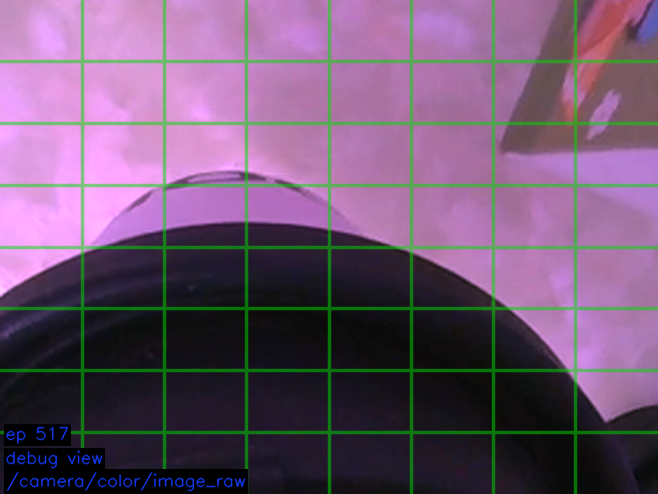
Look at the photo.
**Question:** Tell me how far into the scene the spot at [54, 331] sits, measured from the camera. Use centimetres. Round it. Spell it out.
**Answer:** Eight centimetres

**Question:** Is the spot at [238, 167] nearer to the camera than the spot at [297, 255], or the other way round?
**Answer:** The spot at [297, 255]

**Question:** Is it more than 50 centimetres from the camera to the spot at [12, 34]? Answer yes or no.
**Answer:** No

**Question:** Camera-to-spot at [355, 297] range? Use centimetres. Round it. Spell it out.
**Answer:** Eight centimetres

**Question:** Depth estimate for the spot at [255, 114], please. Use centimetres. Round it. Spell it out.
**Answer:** Thirty-one centimetres

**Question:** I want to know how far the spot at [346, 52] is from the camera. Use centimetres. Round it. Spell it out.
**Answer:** Thirty-one centimetres

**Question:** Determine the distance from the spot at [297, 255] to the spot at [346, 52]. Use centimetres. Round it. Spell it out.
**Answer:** Twenty-four centimetres

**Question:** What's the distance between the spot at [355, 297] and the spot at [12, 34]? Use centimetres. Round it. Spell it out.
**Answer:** Twenty-six centimetres

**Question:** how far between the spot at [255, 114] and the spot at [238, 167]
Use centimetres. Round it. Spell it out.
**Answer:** Two centimetres

